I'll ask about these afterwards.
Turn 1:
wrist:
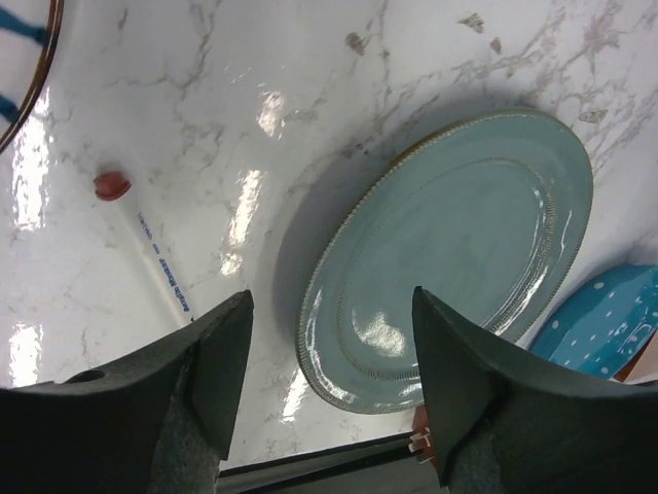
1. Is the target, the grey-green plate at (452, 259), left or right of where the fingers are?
Right
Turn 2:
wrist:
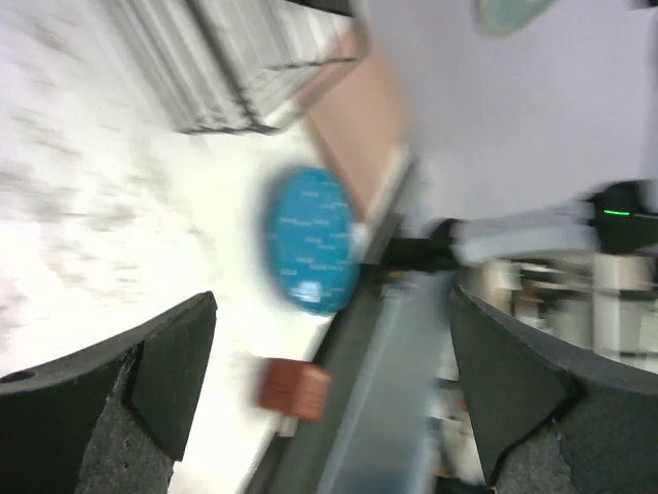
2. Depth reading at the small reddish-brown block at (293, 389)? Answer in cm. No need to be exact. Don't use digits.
Forty-four centimetres
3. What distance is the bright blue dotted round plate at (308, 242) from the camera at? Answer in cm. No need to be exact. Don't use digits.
Fifty-four centimetres
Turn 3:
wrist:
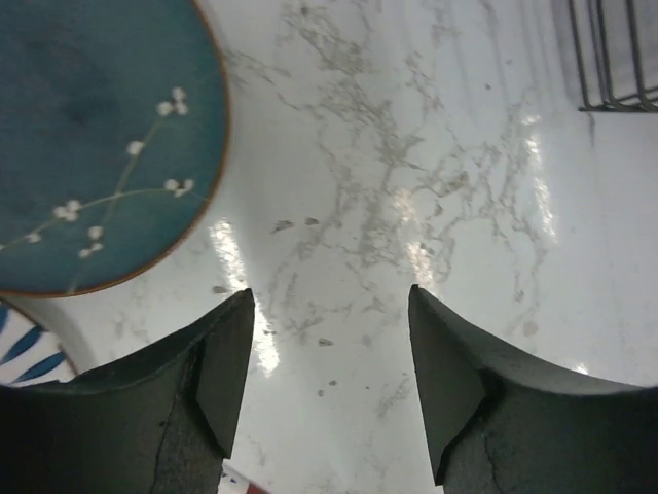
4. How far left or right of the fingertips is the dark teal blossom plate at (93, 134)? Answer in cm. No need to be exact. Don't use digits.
Left: fourteen centimetres
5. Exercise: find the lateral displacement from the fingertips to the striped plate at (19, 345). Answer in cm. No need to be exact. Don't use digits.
Left: twenty centimetres
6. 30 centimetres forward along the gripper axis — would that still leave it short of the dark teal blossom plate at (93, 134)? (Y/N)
N
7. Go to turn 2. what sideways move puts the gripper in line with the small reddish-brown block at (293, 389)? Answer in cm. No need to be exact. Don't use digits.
Left: four centimetres
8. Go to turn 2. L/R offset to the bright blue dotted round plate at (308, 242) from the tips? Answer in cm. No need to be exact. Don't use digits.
Left: three centimetres
